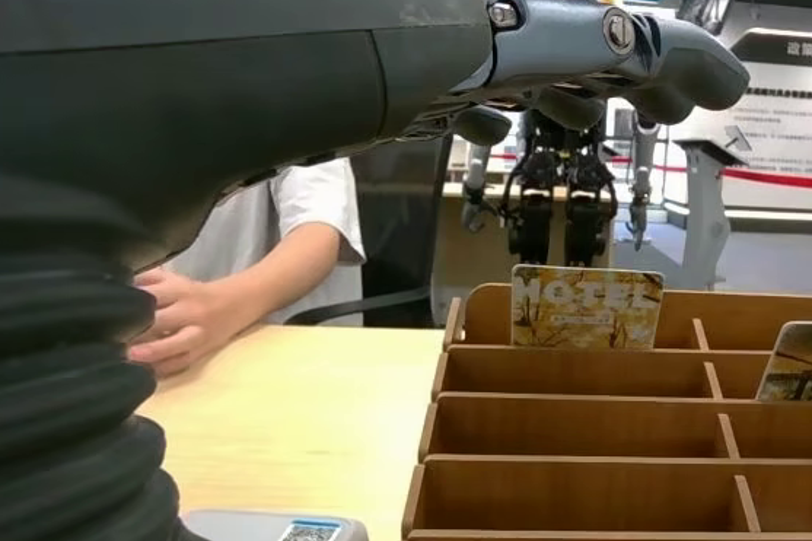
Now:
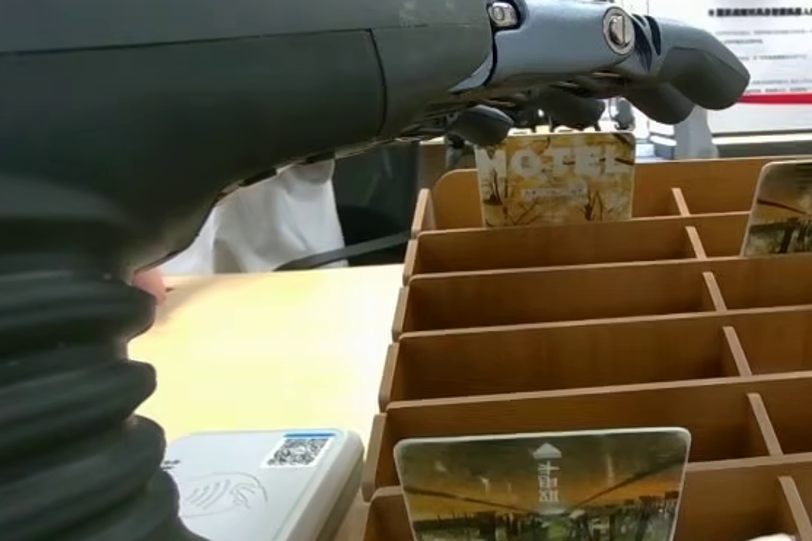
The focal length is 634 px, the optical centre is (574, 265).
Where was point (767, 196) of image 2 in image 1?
[785, 349]
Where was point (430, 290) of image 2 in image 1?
[457, 408]
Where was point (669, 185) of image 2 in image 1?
[690, 316]
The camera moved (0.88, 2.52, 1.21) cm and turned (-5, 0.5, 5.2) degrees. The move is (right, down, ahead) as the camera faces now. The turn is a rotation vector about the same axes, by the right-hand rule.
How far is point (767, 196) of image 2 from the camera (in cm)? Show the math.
Same point in image 1: (785, 349)
Lens distortion: small
With the camera's turn undone = (785, 349) rotated by (5, -0.5, -5.2) degrees = (782, 274)
Disparity in y = 274 − 196 = 78 px
Pixels from centre = 274 − 265 = 9 px
Depth = (focal length × move down − pixels from centre × move ahead) ÷ disparity = (634 × 2.52 − 9 × 1.21) ÷ 78 = (1597.68 − 10.89) ÷ 78 = 1586.79 ÷ 78 = 20.3 cm
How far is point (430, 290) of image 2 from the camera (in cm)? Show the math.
Same point in image 1: (457, 408)
Lens distortion: small
With the camera's turn undone = (457, 408) rotated by (5, -0.5, -5.2) degrees = (464, 361)
Disparity in y = 361 − 290 = 71 px
Pixels from centre = 361 − 265 = 96 px
Depth = (focal length × move down − pixels from centre × move ahead) ÷ disparity = (634 × 2.52 − 96 × 1.21) ÷ 71 = (1597.68 − 116.16) ÷ 71 = 1481.52 ÷ 71 = 20.9 cm
